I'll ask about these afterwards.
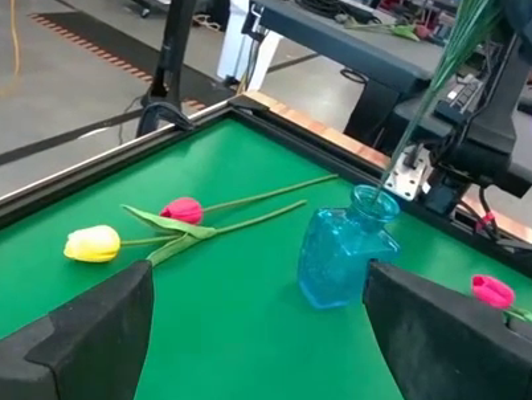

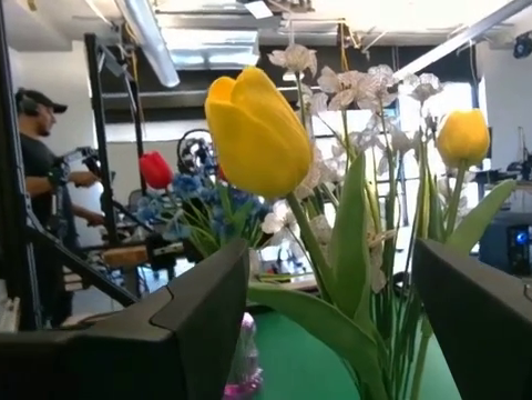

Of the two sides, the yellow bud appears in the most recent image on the right.
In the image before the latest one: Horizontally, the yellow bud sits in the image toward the left.
